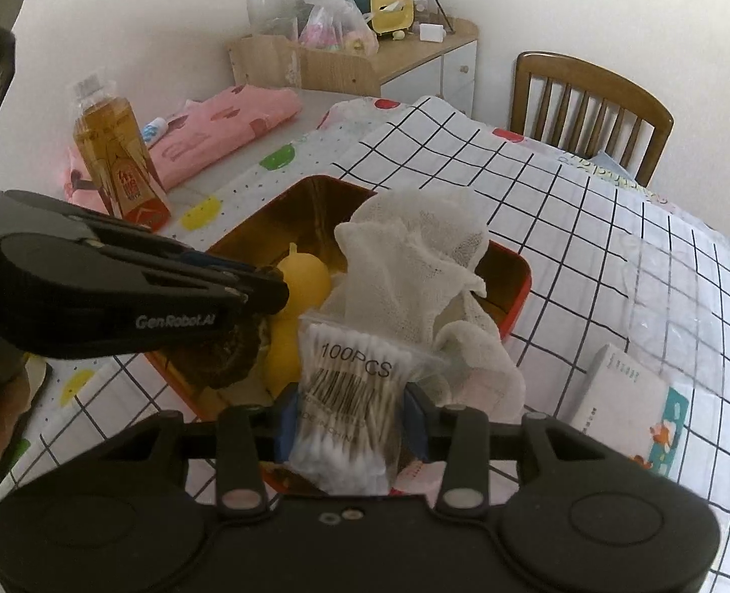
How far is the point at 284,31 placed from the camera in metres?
0.536

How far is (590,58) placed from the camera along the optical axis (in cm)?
71.8

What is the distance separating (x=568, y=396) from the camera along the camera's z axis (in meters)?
0.216

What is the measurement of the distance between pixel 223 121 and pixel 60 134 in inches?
11.51

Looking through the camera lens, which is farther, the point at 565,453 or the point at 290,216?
the point at 290,216

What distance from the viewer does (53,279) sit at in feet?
0.206

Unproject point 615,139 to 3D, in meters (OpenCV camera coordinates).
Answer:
(0.661, -0.415, 0.761)

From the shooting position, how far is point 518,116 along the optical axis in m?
0.920

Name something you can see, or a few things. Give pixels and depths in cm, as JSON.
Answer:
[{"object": "yellow soft toy", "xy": [307, 277], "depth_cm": 22.8}, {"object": "amber bottle", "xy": [115, 157], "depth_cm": 27.1}, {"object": "white gauze cloth", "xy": [412, 258], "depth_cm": 19.0}, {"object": "small white tissue pack", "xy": [623, 404], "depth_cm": 18.6}, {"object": "red tin box", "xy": [518, 292], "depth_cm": 20.4}, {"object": "brown scrunchie", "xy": [225, 354], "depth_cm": 19.3}]

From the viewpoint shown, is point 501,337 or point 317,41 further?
point 317,41

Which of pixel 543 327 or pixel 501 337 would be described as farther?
pixel 543 327

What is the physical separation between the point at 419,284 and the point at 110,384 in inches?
9.23

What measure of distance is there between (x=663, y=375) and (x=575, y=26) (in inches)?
37.67

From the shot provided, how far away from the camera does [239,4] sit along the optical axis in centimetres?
56.3

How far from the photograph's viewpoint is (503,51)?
848mm

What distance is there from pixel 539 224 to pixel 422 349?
0.241m

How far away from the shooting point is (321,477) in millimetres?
127

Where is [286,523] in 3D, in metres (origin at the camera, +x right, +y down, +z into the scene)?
(-0.012, 0.036, 0.050)
